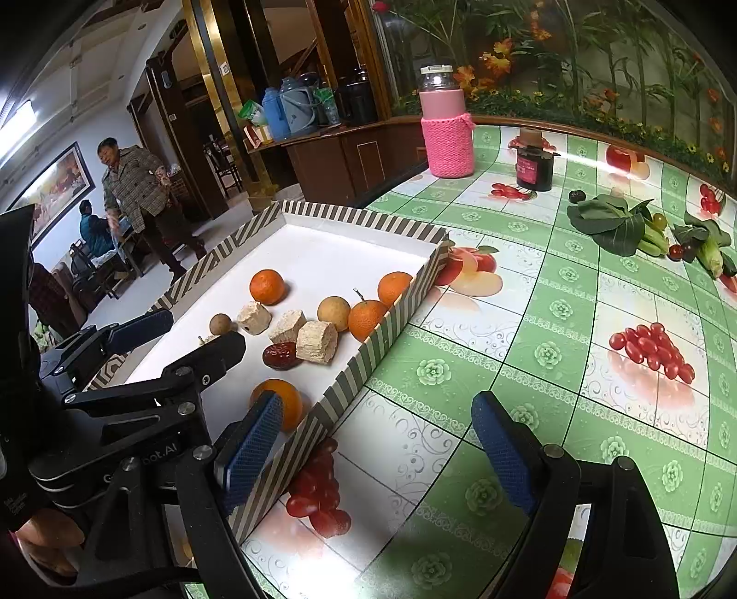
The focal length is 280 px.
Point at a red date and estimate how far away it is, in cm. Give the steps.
Location: (279, 355)
Edges: (276, 343), (285, 370)
Apparent size = √((285 - 276)² + (370 - 343)²) = 28 px
True size ≈ 2.0 cm
Distance from the camera = focal length · true size / apparent size = 280 · 2.0 / 28 = 20.0 cm
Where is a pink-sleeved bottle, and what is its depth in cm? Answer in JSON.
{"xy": [446, 125], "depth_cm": 33.1}
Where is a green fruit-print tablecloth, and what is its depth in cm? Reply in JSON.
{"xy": [576, 345], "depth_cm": 16.6}
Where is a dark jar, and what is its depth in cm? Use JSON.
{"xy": [533, 167], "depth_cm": 31.0}
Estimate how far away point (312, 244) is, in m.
0.301
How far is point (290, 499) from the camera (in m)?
0.137
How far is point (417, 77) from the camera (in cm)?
96.7
